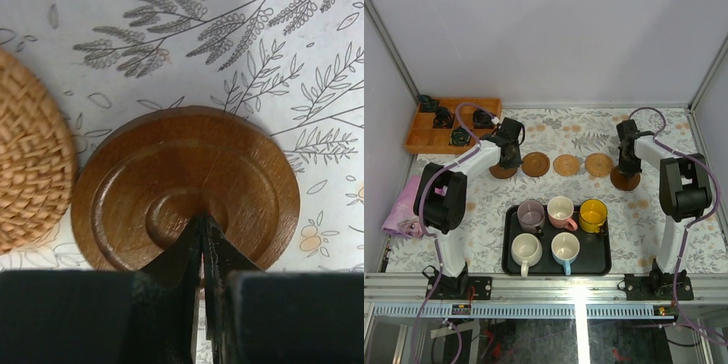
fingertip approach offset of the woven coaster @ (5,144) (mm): 7
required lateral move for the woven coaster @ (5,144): left
